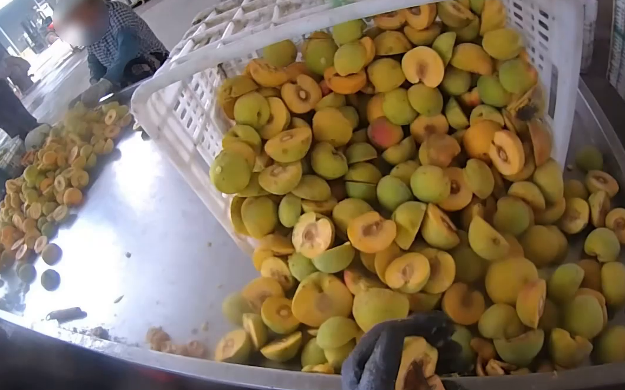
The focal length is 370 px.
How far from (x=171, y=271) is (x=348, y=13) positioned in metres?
0.564

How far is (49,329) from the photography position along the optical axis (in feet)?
1.958

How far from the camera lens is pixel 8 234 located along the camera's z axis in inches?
39.58

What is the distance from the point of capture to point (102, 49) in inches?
61.97

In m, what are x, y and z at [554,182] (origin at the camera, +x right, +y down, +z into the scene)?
(0.348, -0.028, 0.441)

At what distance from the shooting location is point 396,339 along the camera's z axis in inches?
10.78

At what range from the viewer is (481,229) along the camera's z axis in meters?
0.416

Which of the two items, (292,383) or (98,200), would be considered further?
(98,200)

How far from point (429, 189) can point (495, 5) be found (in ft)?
0.992

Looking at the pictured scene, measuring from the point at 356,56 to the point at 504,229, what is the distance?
325 mm

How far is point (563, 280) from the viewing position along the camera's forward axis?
370 millimetres

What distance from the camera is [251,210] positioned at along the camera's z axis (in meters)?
0.530

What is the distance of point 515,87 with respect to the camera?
437mm

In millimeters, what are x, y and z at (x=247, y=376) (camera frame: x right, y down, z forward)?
(-85, 235, 425)

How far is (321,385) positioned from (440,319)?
17.9 cm

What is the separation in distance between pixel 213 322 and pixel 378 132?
1.322ft

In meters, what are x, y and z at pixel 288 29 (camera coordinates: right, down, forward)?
(-0.022, -0.162, 0.326)

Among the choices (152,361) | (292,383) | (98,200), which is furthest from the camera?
(98,200)

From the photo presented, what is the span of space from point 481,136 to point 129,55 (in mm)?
1563

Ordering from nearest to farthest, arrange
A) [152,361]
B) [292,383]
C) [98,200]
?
[292,383] → [152,361] → [98,200]

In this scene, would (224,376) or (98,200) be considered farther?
(98,200)

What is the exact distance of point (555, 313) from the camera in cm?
37.3
